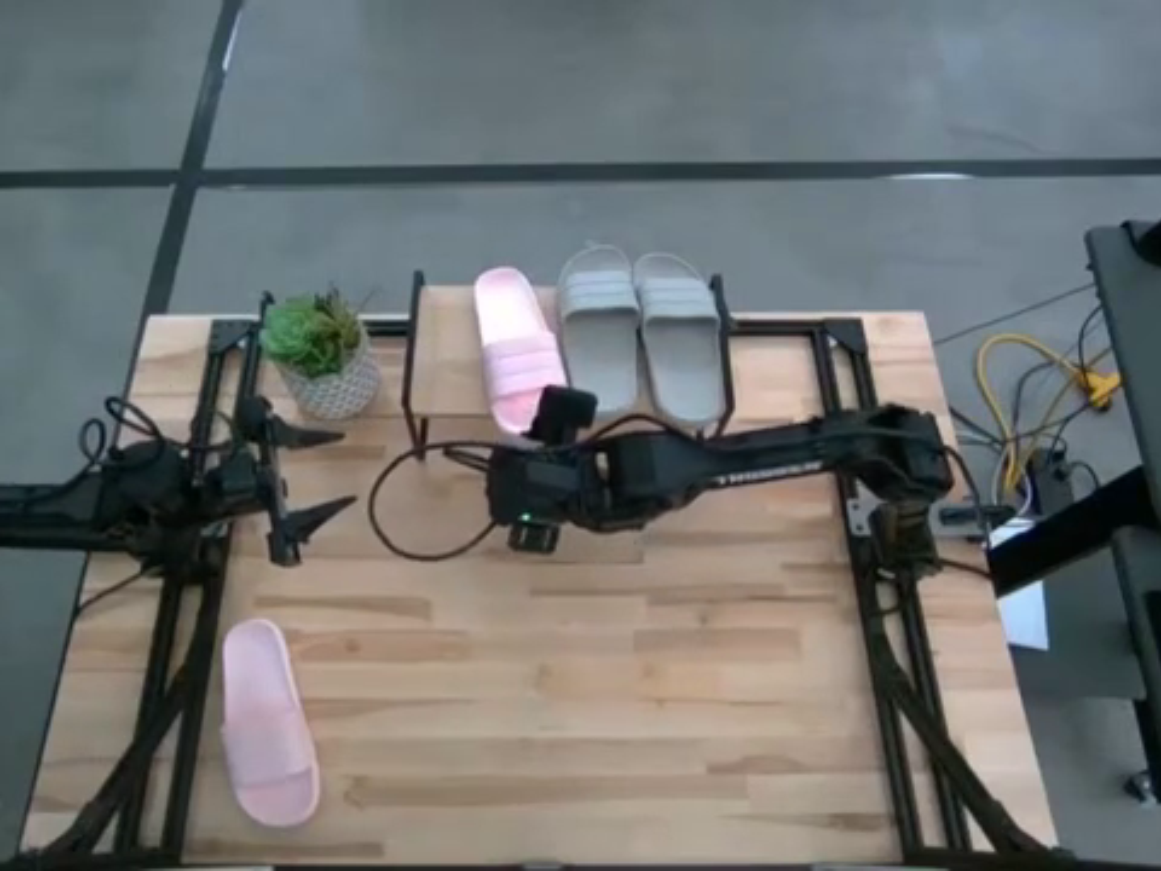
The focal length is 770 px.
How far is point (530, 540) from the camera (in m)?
0.838
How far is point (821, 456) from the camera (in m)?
0.656
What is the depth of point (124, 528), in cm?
79.8
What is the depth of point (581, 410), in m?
0.824
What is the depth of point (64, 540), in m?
0.894
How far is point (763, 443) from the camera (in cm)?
67.3
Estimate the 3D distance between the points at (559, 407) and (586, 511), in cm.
15.1
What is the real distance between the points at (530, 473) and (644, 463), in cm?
10.1
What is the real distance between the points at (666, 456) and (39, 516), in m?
0.654
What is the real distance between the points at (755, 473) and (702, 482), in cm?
4.6
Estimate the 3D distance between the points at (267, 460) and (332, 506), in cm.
9.1
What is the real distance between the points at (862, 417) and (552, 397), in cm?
30.0
